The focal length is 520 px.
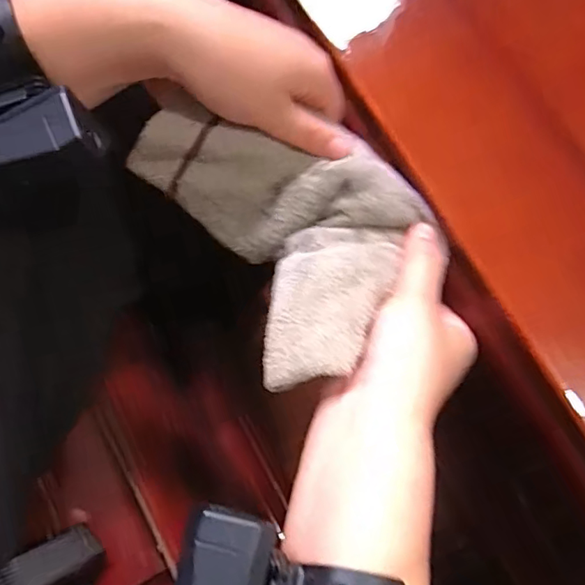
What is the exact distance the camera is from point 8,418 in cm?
30.8

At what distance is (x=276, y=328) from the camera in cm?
25.8

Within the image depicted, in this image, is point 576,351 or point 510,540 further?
point 510,540

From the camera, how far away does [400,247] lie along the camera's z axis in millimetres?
280

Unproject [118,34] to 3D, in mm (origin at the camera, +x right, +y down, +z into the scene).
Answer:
(-75, -112, 228)

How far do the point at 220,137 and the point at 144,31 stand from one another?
0.198ft

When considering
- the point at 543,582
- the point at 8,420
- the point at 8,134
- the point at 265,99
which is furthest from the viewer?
the point at 543,582

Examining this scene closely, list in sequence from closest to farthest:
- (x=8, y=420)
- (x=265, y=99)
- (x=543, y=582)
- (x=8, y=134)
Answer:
1. (x=8, y=134)
2. (x=265, y=99)
3. (x=8, y=420)
4. (x=543, y=582)

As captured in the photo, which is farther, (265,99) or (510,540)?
(510,540)

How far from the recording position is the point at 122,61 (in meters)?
0.236

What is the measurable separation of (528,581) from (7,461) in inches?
23.53

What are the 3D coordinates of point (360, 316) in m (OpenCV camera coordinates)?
(0.032, 0.011, 0.247)

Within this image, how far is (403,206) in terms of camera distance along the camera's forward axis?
282 mm

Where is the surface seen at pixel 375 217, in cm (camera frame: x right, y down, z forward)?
(4.4, -4.0, 28.0)

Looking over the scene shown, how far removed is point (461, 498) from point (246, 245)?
55.3 cm

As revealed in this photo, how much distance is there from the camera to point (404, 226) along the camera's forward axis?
0.940ft

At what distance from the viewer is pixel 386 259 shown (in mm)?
269

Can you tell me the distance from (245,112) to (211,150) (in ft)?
0.088

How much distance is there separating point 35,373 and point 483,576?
596 millimetres

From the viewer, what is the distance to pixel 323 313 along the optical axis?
0.251 metres

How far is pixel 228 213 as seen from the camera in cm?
29.6

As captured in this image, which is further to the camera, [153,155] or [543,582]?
[543,582]

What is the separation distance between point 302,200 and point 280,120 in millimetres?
42
